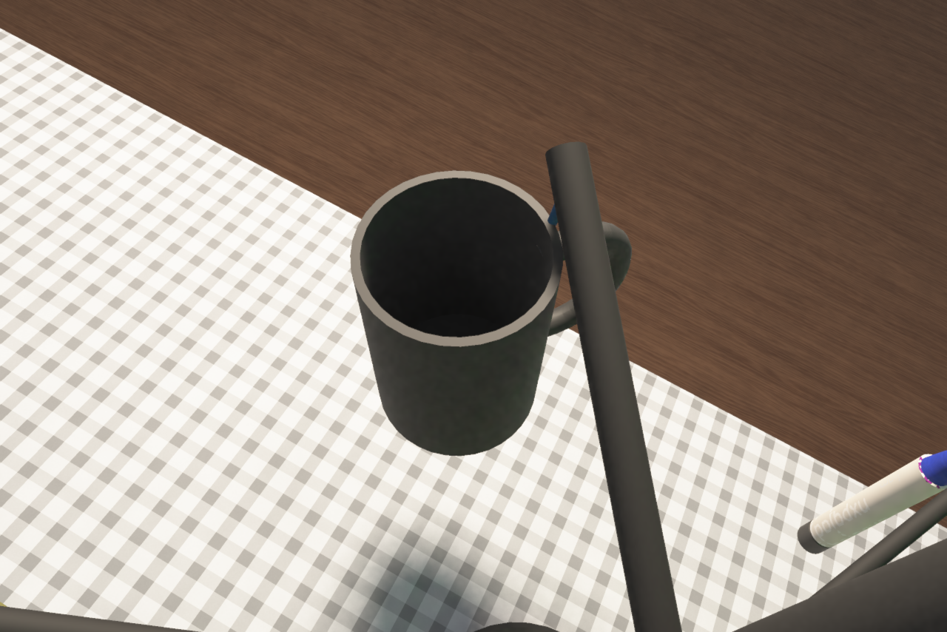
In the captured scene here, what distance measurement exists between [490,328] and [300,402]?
0.149m

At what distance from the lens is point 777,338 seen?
1.651 metres

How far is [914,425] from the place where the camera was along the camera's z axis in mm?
1590

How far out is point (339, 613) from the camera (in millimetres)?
359

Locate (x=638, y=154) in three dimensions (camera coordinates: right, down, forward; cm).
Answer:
(42.6, -41.6, 190.9)

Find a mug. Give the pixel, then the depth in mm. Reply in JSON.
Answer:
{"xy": [462, 286], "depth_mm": 303}

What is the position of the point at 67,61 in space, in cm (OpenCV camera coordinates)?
(-92.7, -58.2, 169.2)

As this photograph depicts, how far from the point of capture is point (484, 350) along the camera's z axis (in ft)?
0.716

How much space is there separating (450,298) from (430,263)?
30mm

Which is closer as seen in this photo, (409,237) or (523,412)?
(409,237)

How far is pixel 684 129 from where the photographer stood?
6.578 ft

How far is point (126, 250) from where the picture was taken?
1.472 feet

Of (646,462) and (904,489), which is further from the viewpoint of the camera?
(904,489)

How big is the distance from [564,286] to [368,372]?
1.210m

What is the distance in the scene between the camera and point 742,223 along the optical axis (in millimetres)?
1841

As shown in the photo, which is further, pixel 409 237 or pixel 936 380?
pixel 936 380

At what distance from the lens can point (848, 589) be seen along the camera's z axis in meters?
0.128

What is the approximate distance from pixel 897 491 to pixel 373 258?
0.221 meters
